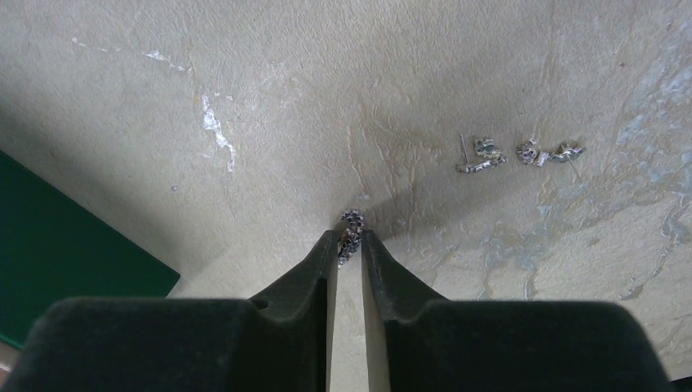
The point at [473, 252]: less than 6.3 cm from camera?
no
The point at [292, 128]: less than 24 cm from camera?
yes
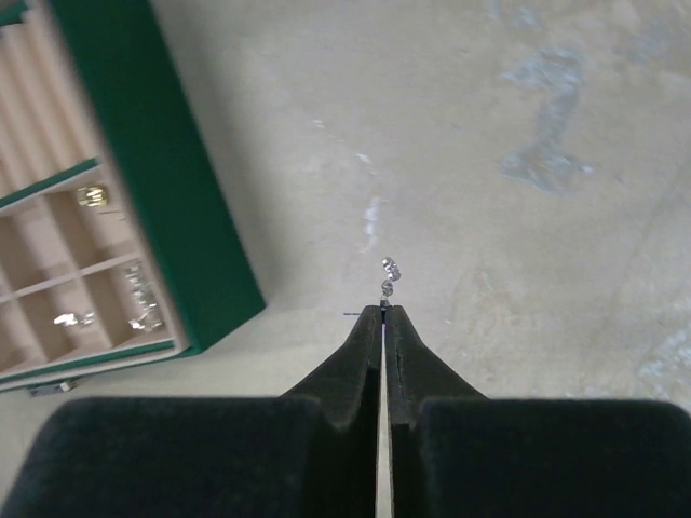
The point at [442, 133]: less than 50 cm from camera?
yes
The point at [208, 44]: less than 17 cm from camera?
no
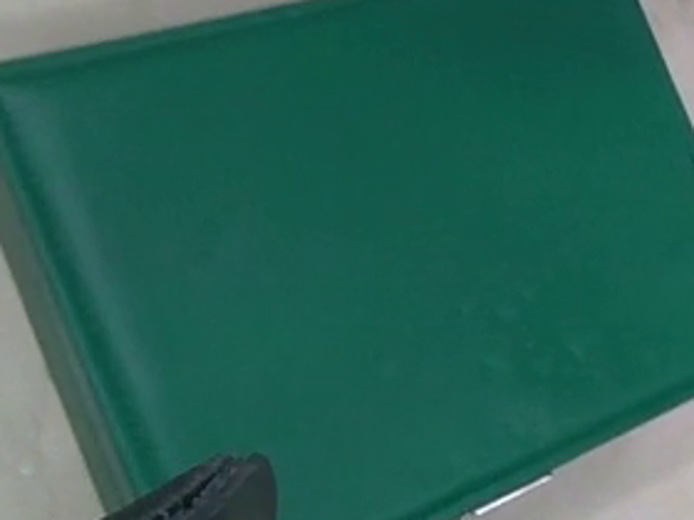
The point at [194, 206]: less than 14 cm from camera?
no
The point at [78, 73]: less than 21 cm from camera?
no
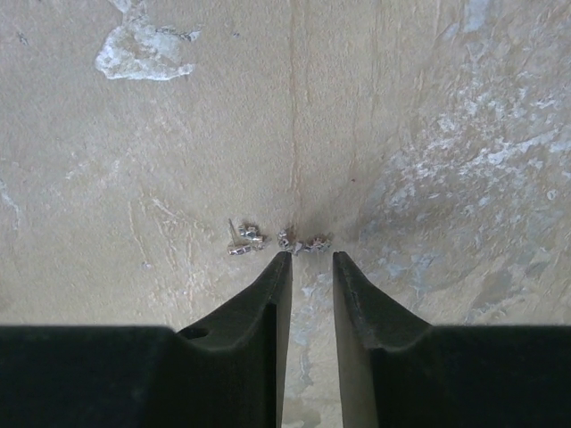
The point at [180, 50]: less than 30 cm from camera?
yes
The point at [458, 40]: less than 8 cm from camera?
no
